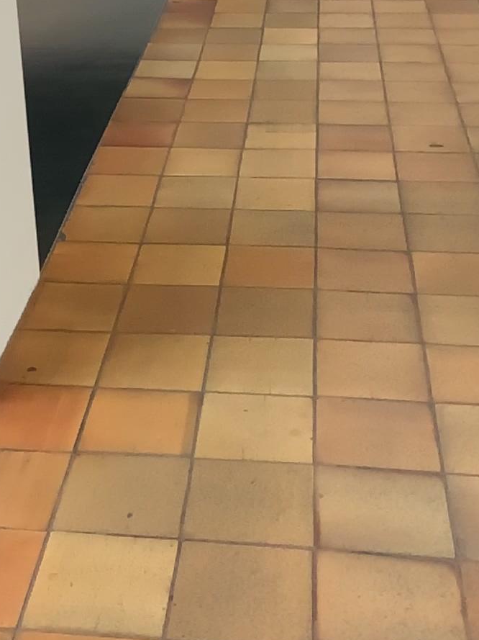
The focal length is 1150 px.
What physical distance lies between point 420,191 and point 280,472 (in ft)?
4.86

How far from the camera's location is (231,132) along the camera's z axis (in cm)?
399

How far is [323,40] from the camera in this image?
4.90 m

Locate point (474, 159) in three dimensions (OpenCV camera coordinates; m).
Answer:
(0.77, -0.53, 3.79)

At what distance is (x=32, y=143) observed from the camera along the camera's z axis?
12.5 ft

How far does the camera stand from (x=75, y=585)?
206cm

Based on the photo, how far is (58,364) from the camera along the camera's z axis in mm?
2706

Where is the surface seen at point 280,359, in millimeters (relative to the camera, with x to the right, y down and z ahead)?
(94, 91, 2722)

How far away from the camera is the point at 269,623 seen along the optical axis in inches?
78.4

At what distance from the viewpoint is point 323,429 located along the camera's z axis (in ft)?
8.13

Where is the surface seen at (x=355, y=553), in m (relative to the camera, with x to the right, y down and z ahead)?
(0.21, 0.42, 2.15)

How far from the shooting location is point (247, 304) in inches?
116

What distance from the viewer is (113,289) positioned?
3027mm
